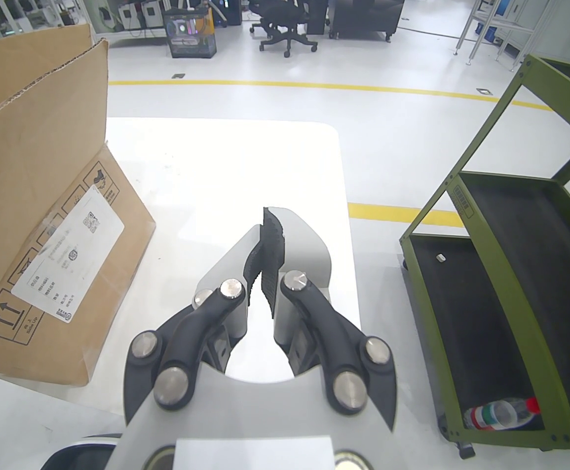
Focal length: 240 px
What's the spatial distance between the spot at column 89, row 350 and the spot at column 286, row 34? (Unit: centimetres) 302.1cm
Where along the depth axis is the spot at column 186, row 183, counting from the camera? (Unit: centimetres) 44.2cm
How far is the spot at column 377, row 331 located from the spot at column 512, row 317? (Unit: centimetres) 48.8cm
Tell me the distance from the viewpoint to the spot at column 89, row 350. (Unit: centimetres) 25.7cm
Check if the spot at column 377, row 331 is closer to camera than the spot at column 286, row 34. Yep
